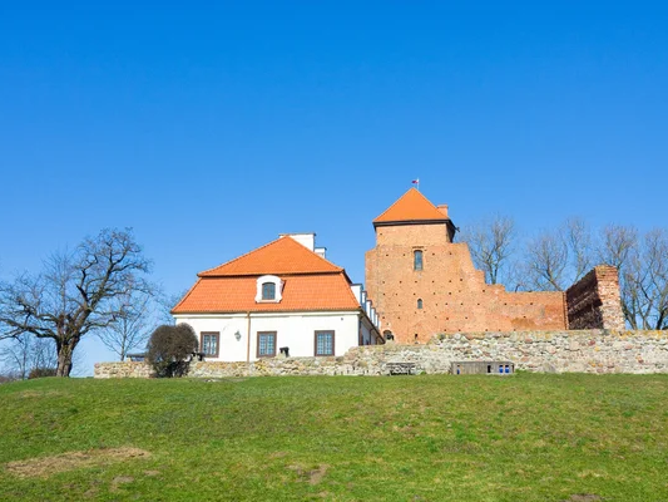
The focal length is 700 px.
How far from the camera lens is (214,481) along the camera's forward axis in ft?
39.4

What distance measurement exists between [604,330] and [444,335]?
551 cm

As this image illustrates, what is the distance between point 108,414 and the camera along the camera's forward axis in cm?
1746

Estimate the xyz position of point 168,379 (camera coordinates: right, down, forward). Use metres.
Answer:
(-5.67, 4.41, 23.84)

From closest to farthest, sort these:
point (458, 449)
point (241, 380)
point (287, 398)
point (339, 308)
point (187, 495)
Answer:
1. point (187, 495)
2. point (458, 449)
3. point (287, 398)
4. point (241, 380)
5. point (339, 308)

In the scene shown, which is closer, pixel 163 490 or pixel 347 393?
pixel 163 490

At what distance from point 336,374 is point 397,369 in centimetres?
217

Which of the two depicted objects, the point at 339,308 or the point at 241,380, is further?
the point at 339,308

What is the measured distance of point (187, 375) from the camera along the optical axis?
2637cm

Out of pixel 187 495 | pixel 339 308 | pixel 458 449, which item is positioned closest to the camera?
pixel 187 495

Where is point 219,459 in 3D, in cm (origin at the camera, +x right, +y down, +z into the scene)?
(-217, 397, 1324)

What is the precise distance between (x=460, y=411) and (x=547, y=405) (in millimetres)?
2095

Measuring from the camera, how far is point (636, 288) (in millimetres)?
41551

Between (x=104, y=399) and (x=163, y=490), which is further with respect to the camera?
(x=104, y=399)

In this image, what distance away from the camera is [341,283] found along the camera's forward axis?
29268 millimetres

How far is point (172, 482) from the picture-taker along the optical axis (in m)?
12.0

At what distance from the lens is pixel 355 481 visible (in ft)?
39.0

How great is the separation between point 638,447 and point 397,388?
696 centimetres

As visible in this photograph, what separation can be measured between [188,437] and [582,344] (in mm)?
14742

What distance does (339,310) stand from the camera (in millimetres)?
28111

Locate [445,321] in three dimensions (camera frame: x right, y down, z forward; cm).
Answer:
(626, 398, 3907)

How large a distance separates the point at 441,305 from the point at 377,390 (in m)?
21.0

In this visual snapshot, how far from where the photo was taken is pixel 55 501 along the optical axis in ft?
36.3
